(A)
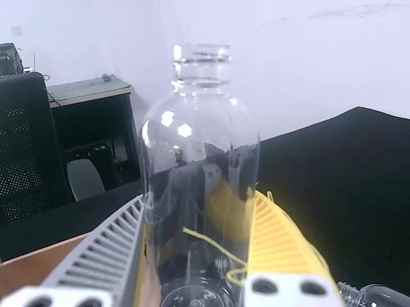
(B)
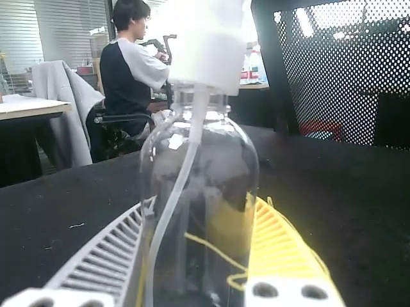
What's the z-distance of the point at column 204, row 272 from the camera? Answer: About 9.7 centimeters
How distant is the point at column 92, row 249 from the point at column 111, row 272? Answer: About 1.0 centimeters
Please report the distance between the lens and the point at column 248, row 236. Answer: About 10.1 centimeters
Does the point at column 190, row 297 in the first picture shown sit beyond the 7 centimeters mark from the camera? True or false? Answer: True
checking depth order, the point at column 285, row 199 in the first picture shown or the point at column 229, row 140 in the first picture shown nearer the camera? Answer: The point at column 229, row 140 in the first picture shown
